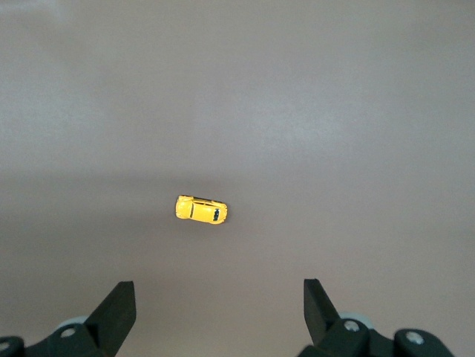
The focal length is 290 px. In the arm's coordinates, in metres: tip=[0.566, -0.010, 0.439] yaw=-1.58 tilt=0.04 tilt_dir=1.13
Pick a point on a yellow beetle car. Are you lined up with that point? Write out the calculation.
Yellow beetle car: at (200, 210)
Spot straight below the gripper: (239, 187)
Gap right in the image ≈ -0.078 m
Gap up in the image ≈ -0.041 m
Image right, in the arm's axes = (cos(yaw), sin(yaw)) = (cos(-1.58), sin(-1.58)) = (-0.009, -1.000)
Image up, in the arm's axes = (-sin(yaw), cos(yaw)) = (1.000, -0.009)
Move = gap right · image right + gap up · image up = -0.078 · (-0.009, -1.000) + (-0.041) · (1.000, -0.009) = (-0.040, 0.078) m
Target = tip + move = (0.566, -0.010) + (-0.040, 0.078) = (0.526, 0.068) m
Length of the move = √((-0.040)² + 0.078²) = 0.088 m
Lined up (within 0.02 m)? 0.088 ≥ 0.02, so no
